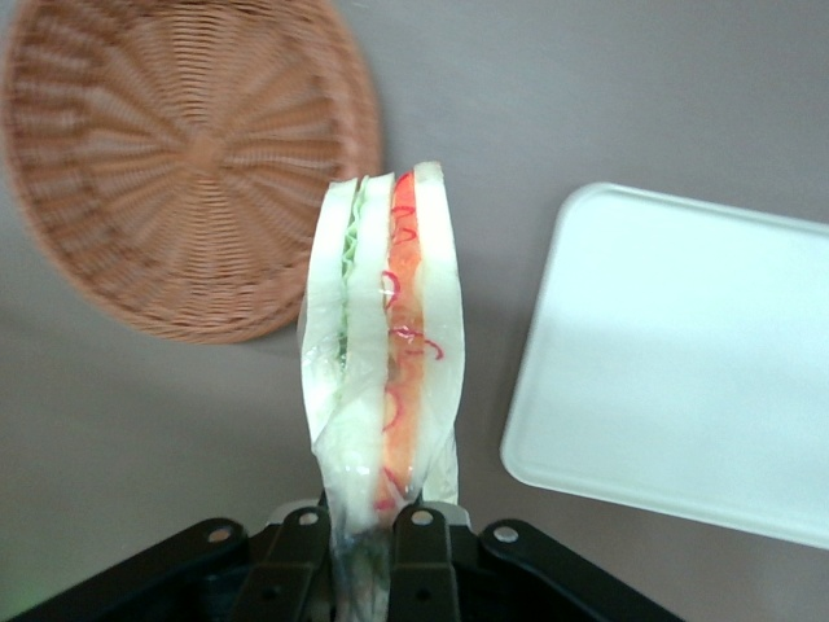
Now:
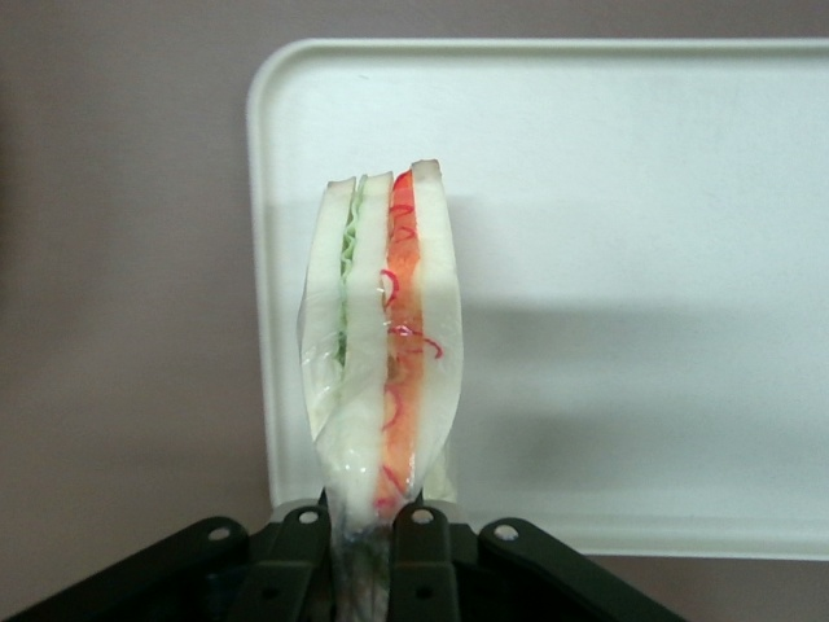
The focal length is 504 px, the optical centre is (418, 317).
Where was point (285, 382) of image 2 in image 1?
[527, 376]
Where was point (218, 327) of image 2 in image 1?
[493, 334]
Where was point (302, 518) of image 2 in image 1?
on the gripper
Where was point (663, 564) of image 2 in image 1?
[735, 536]
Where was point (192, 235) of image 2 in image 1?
[495, 276]
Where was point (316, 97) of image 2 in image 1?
[599, 211]
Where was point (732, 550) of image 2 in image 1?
[783, 535]
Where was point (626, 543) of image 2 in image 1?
[714, 518]
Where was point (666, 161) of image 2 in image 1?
[803, 289]
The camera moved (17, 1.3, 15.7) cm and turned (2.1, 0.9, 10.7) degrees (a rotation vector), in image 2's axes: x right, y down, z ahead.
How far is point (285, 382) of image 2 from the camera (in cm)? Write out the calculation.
Same point in image 1: (527, 376)
Lens distortion: small
Corrected for the turn = (527, 376) rotated by (-2.1, -0.9, -10.7) degrees = (530, 374)
Parallax in x = 530 − 285 = 245 px
Pixels from centre = 530 − 418 = 112 px
Depth = (focal length × move right − pixels from centre × move ahead) / parallax = (504 × 17 − 112 × 15.7) / 245 = (8568 − 1758.4) / 245 = 6809.6 / 245 = 27.8 cm
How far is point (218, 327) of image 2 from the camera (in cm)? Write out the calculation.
Same point in image 1: (493, 334)
Lens distortion: small
Corrected for the turn = (493, 334) rotated by (-2.1, -0.9, -10.7) degrees = (489, 339)
Parallax in x = 489 − 218 = 271 px
Pixels from centre = 489 − 418 = 71 px
Depth = (focal length × move right − pixels from centre × move ahead) / parallax = (504 × 17 − 71 × 15.7) / 271 = (8568 − 1114.7) / 271 = 7453.3 / 271 = 27.5 cm
